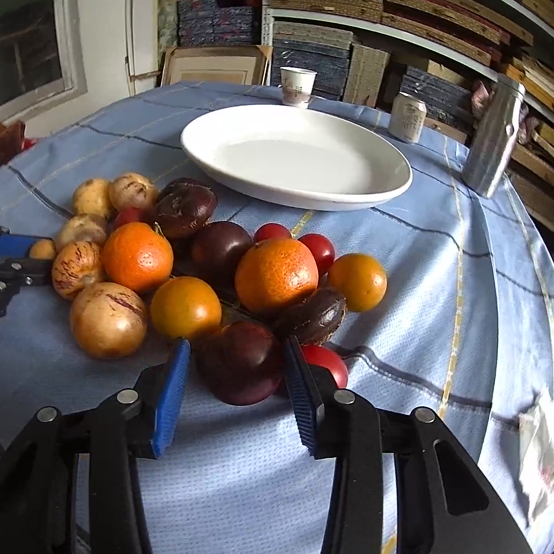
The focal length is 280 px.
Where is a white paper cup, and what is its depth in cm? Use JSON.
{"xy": [297, 82], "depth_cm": 43.8}
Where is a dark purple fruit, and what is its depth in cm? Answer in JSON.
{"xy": [239, 362], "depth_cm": 11.2}
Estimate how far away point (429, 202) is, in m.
0.268
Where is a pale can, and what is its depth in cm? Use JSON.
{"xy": [408, 111], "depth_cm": 36.2}
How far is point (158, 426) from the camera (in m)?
0.069
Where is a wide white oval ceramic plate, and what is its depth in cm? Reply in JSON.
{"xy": [287, 156], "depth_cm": 29.8}
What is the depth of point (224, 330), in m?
0.123
